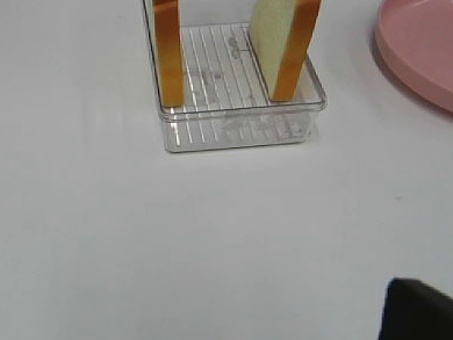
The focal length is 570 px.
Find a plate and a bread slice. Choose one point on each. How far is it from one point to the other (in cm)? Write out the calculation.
Plate: pixel (450, 29), depth ≈ 58.1 cm
Bread slice: pixel (164, 14), depth ≈ 44.5 cm
Difference in the image plane ≈ 29.1 cm
Depth difference = 58.1 − 44.5 = 13.6 cm
Distance = √(difference in the image plane² + depth difference²) = √(29.1² + 13.6²) = 32.1 cm
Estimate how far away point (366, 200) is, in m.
0.449
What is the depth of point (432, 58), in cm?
55.3
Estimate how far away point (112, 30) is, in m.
0.592
